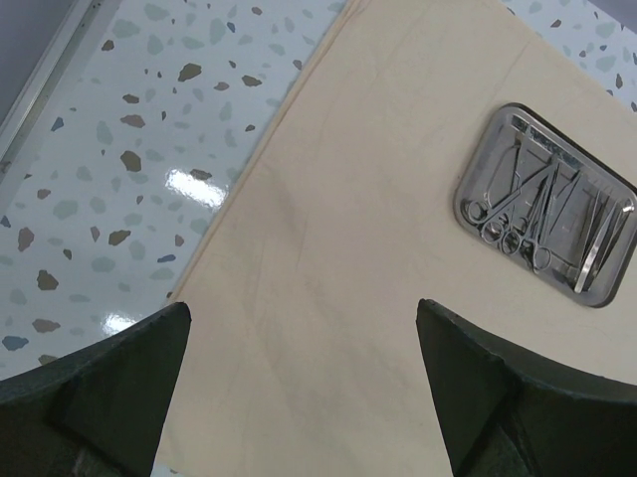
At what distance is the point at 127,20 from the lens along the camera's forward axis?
0.36 m

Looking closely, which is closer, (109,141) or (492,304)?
(109,141)

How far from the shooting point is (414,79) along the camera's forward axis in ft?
1.40

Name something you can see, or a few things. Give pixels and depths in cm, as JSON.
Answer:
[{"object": "tray", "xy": [468, 190], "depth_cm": 43.4}]

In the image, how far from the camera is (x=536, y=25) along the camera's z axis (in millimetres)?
470

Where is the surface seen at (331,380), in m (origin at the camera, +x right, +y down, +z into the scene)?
(0.007, 0.139, 0.390)

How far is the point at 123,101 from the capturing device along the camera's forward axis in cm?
35.5

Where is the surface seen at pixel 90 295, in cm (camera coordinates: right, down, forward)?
(-20.8, 4.8, 34.1)

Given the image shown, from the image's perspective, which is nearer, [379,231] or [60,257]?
[60,257]

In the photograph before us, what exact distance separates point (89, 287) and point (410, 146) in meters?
0.34

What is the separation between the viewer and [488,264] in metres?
0.44

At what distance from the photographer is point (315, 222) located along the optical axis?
1.289 feet

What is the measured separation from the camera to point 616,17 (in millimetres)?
501

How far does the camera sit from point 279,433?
37.5 cm

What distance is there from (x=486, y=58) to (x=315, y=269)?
318mm

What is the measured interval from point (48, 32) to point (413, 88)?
0.36m

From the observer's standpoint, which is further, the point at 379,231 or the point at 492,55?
the point at 492,55

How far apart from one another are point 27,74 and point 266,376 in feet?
1.14
